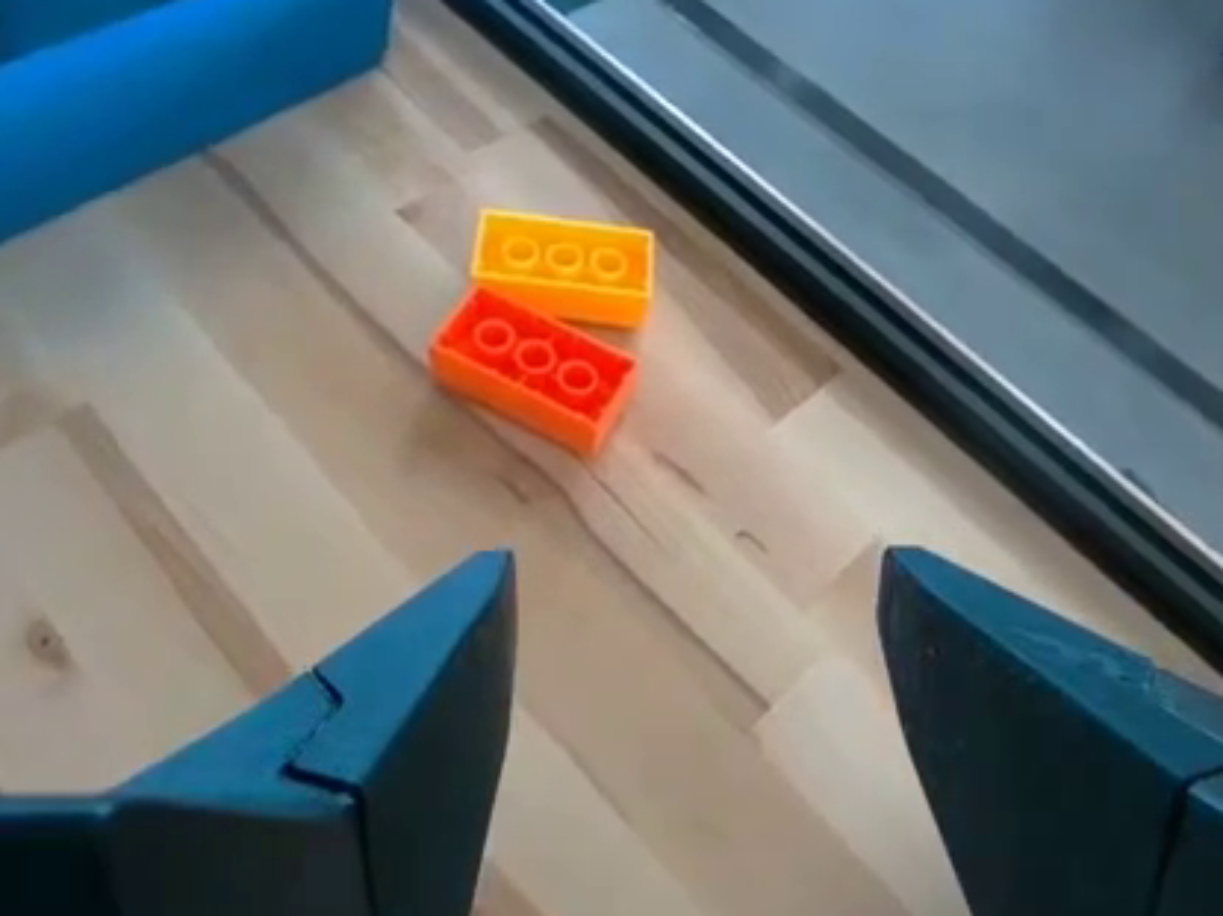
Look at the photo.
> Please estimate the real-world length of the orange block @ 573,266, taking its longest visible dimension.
6.5 cm
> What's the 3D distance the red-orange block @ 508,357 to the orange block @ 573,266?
4.5 cm
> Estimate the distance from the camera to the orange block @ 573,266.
34.8 cm
